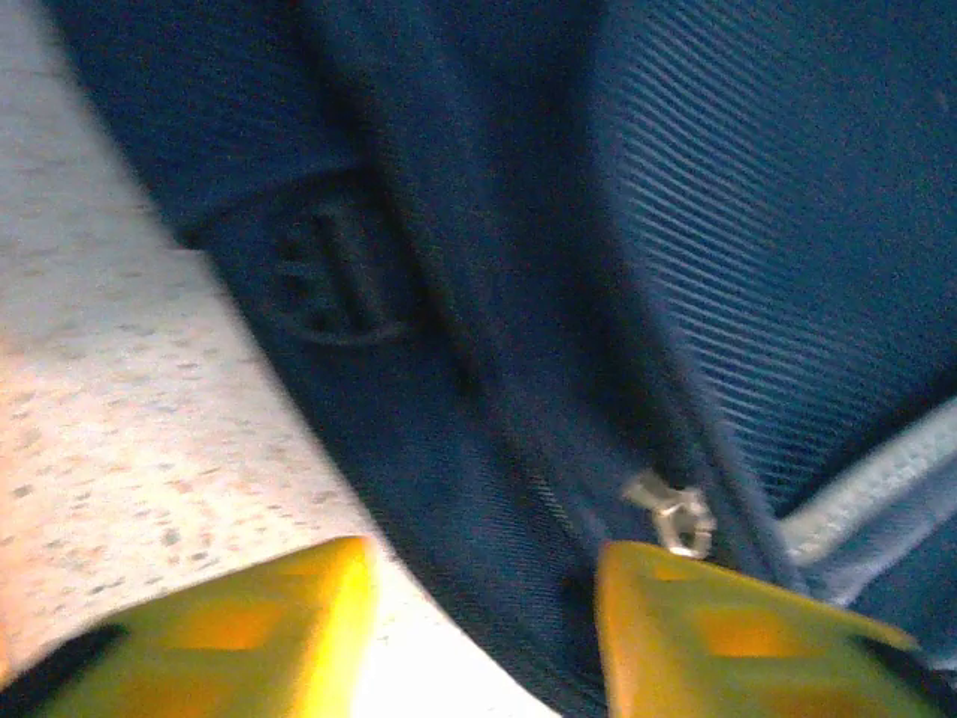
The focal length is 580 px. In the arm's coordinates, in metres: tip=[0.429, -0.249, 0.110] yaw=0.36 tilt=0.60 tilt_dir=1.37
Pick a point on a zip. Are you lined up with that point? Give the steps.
Zip: pixel (682, 519)
Spot straight below the gripper: (431, 520)
Gap right in the image: about 0.037 m
Gap up in the image: about 0.005 m
Image right, in the arm's axes = (cos(yaw), sin(yaw)) = (cos(0.36), sin(0.36)) = (0.936, 0.352)
Image up, in the arm's axes = (-sin(yaw), cos(yaw)) = (-0.352, 0.936)
Move = gap right * image right + gap up * image up = 0.037 * (0.936, 0.352) + 0.005 * (-0.352, 0.936) = (0.033, 0.018) m
Target = tip + move = (0.429, -0.249) + (0.033, 0.018) = (0.462, -0.231) m
Distance to move = sqrt(0.033^2 + 0.018^2) = 0.038 m
Lined up (within 0.02 m)? 0.038 >= 0.02, so no
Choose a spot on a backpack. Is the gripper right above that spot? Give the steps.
Backpack: pixel (589, 272)
Spot straight below the gripper: (431, 520)
Gap right in the image: about 0.020 m
Gap up in the image: about 0.049 m
Image right, in the arm's axes = (cos(yaw), sin(yaw)) = (cos(0.36), sin(0.36)) = (0.936, 0.352)
Image up, in the arm's axes = (-sin(yaw), cos(yaw)) = (-0.352, 0.936)
Move = gap right * image right + gap up * image up = 0.020 * (0.936, 0.352) + 0.049 * (-0.352, 0.936) = (0.001, 0.053) m
Target = tip + move = (0.429, -0.249) + (0.001, 0.053) = (0.430, -0.196) m
Distance to move = sqrt(0.001^2 + 0.053^2) = 0.053 m
Lined up (within 0.02 m)? 0.053 >= 0.02, so no
